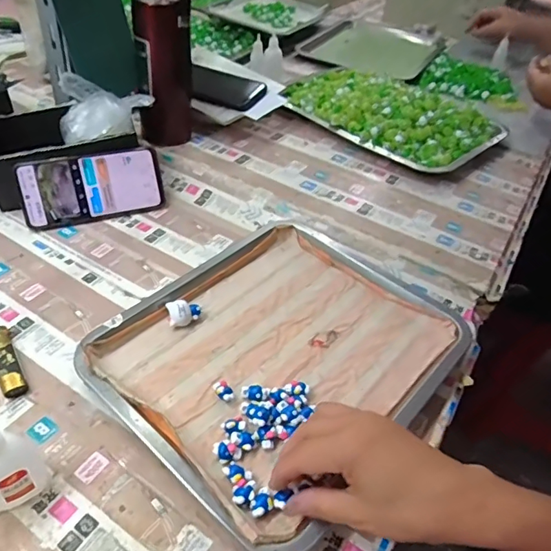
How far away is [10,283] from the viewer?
503 mm

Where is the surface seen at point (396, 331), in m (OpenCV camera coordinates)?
(0.126, 0.059, 0.512)

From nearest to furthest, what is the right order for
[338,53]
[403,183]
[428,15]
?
[403,183] < [338,53] < [428,15]

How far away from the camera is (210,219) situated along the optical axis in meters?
0.611

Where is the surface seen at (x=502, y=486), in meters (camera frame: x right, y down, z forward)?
(0.143, 0.133, 0.311)

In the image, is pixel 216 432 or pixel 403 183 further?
pixel 403 183

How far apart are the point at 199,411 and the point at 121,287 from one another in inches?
6.81

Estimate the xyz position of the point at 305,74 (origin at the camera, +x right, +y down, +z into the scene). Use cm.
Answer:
(5.5, -37.2, 90.8)

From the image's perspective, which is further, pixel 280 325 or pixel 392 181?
pixel 392 181

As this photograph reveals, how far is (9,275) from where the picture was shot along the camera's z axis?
1.677ft

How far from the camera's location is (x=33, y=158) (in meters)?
0.564

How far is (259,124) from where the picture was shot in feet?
2.526

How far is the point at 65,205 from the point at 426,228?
1.427ft

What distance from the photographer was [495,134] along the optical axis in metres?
0.752

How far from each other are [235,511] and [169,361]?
0.503 ft

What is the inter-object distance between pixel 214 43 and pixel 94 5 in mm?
382

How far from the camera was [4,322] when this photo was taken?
46.6 cm

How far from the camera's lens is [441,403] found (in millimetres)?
451

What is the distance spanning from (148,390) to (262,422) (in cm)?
10.6

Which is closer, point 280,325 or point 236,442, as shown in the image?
point 236,442

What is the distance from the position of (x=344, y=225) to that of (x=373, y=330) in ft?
0.485

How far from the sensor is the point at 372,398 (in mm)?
448

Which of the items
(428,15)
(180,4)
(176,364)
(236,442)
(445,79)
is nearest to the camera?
(236,442)
